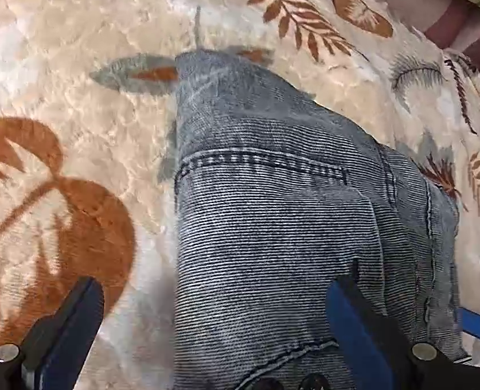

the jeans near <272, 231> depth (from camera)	5.4 inches
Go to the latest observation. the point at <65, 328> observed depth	3.1 inches
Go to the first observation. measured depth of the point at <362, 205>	6.3 inches
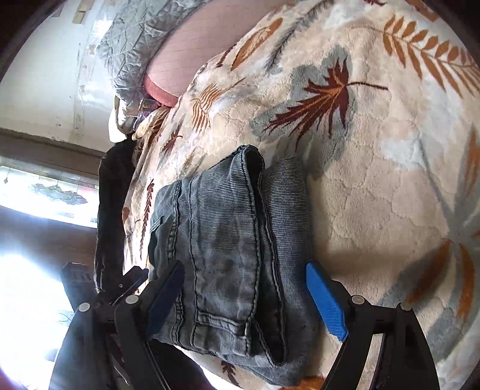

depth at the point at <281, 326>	4.3 inches
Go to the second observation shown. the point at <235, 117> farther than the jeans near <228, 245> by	2.6 inches
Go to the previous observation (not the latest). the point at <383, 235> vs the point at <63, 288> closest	The point at <63, 288>
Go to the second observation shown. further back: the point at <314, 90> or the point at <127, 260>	The point at <127, 260>
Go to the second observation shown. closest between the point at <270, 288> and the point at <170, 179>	The point at <270, 288>
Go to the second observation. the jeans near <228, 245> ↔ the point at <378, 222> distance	4.4 inches
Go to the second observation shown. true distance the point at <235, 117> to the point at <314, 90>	4.1 inches
